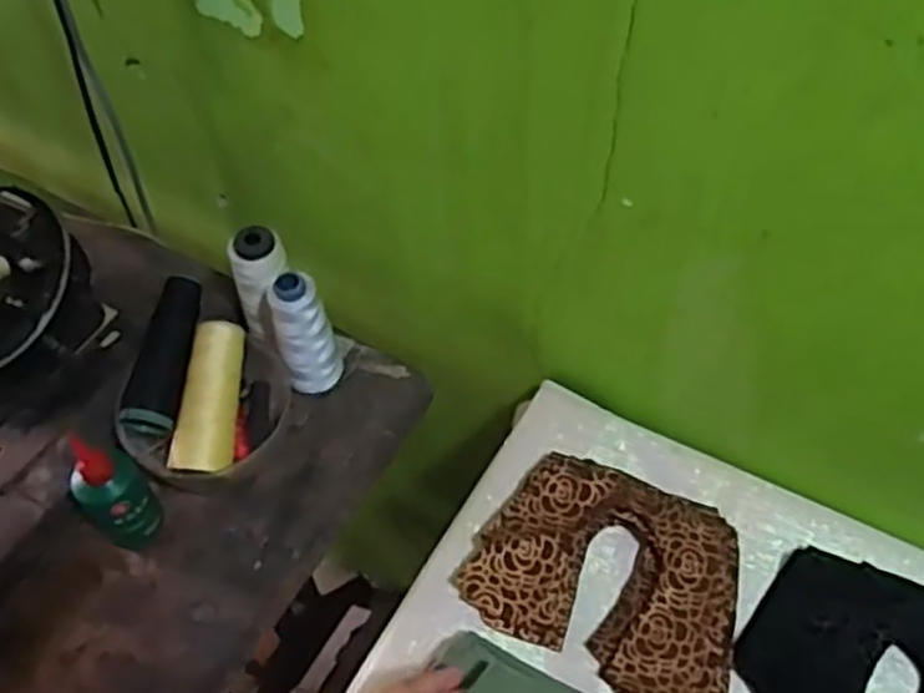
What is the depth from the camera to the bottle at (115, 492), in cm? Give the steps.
Edges: (68, 439), (159, 530)
Physical size across the view ≈ 8.8 cm
Size in pixels = √((159 − 68)² + (530 − 439)²) = 129 px
Focal length ≈ 870 px
Depth = focal length × physical size / size in pixels = 870 × 8.8 / 129 = 59.3 cm
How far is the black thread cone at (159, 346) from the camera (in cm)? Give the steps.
Edges: (180, 276), (142, 433)
Physical size across the view ≈ 11.7 cm
Size in pixels = √((180 − 142)² + (433 − 276)²) = 162 px
Depth = focal length × physical size / size in pixels = 870 × 11.7 / 162 = 62.8 cm
